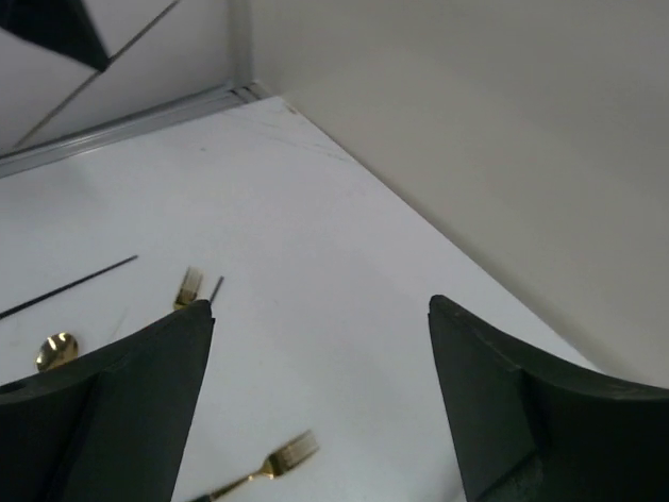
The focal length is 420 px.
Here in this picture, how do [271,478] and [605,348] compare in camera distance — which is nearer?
[271,478]

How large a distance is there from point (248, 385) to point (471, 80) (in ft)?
1.410

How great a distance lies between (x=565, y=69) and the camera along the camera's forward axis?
407 mm

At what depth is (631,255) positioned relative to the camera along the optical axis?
440mm

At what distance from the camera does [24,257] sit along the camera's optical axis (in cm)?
52.0

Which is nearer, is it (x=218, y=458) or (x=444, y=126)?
(x=218, y=458)

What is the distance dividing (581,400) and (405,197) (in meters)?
0.628

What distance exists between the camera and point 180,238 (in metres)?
0.570

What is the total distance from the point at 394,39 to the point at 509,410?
22.06 inches

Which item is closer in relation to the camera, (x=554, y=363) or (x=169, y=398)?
(x=554, y=363)

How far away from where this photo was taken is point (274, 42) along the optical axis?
2.472ft

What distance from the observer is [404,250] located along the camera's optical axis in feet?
1.986

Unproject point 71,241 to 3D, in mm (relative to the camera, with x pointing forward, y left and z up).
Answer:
(545, 344, 12)

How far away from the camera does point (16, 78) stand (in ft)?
2.117

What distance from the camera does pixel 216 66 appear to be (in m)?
0.875

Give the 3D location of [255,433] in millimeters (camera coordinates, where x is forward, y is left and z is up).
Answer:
(422, 80, -184)

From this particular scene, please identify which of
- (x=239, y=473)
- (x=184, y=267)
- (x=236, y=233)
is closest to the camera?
(x=239, y=473)

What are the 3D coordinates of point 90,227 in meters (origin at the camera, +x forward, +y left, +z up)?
(0.565, 0.330, 0.032)

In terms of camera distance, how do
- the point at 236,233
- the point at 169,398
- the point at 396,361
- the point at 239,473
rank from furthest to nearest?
1. the point at 236,233
2. the point at 396,361
3. the point at 239,473
4. the point at 169,398

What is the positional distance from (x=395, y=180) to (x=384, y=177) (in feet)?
0.079

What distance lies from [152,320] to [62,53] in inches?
11.18

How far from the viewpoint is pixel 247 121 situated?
75.8 centimetres

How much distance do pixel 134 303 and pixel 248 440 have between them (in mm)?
214
